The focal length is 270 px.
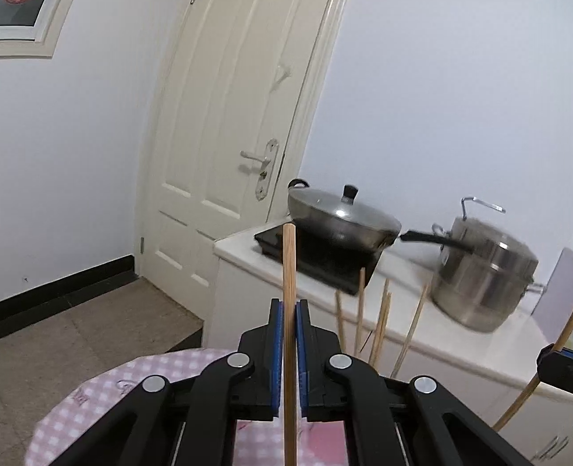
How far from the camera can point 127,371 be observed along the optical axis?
1.031 ft

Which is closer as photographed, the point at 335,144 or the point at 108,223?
the point at 335,144

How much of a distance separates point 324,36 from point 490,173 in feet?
2.585

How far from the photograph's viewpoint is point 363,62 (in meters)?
0.831

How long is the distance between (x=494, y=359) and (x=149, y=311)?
61.86 inches

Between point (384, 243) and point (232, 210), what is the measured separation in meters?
0.756

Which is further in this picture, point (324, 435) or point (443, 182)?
point (443, 182)

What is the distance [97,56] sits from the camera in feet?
2.949

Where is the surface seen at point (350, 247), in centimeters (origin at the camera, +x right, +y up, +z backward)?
(15.2, -3.3, -63.6)

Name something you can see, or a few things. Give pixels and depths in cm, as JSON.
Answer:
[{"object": "lidded wok", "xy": [341, 219], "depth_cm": 59.1}, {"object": "white counter", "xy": [456, 343], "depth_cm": 47.1}, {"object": "steel pot", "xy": [483, 281], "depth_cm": 50.5}]

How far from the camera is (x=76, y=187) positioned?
3.678ft

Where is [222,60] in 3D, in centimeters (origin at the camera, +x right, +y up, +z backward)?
(-30.3, 81.4, -108.1)

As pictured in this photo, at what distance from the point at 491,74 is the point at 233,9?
1.173 m

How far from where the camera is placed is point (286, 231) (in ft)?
0.490

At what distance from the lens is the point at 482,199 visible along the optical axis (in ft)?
2.450

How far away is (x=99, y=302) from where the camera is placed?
50.05 inches

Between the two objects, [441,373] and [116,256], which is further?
[116,256]

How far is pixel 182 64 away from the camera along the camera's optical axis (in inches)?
46.63
